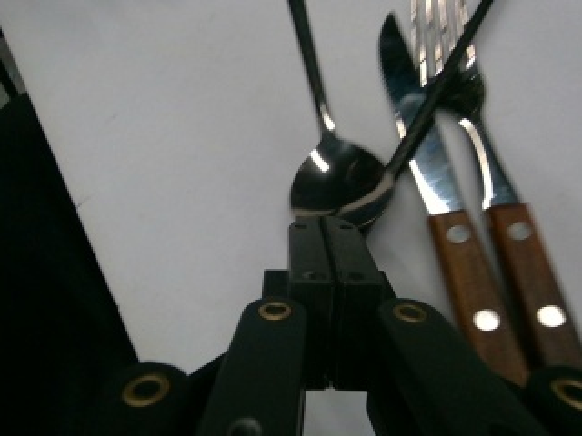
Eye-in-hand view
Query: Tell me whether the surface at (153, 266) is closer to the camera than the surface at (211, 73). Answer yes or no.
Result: yes
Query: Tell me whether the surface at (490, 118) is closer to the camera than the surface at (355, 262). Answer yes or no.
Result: no
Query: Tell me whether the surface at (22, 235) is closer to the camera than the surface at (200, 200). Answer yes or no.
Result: no
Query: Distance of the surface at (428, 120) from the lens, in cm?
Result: 15
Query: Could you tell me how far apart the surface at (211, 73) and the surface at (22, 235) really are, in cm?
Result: 15
